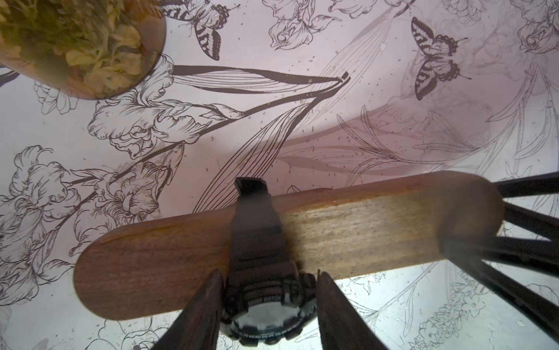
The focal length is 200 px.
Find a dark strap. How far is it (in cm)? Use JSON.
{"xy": [259, 247], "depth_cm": 9.7}
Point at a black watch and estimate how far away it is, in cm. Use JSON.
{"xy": [270, 300], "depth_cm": 8.6}
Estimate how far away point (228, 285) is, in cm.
9.0
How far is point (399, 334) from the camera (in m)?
0.188
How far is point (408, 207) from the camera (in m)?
0.115
